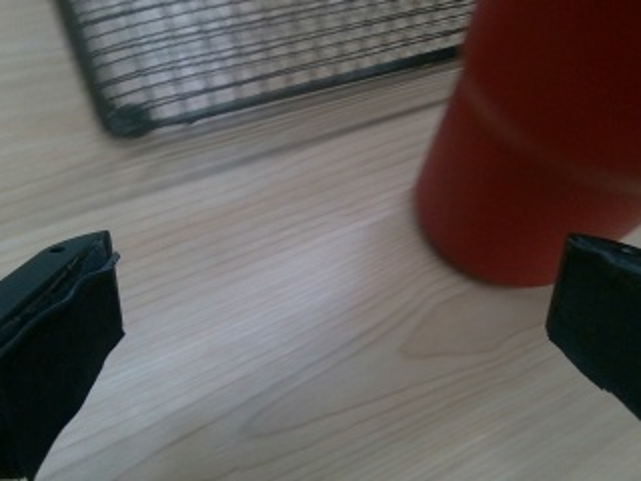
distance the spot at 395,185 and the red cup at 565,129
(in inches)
Looks like 4 inches.
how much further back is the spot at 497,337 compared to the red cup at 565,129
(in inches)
The spot at 497,337 sits 2 inches further back.
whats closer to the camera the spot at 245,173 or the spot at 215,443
The spot at 215,443 is the nearer one.
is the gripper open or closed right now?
Open, jaws apart
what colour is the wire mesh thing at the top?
Black or dark green
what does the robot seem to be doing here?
It may be moving in to pick up the red cylindrical object near the wire mesh, but nothing is held between the jaws yet.
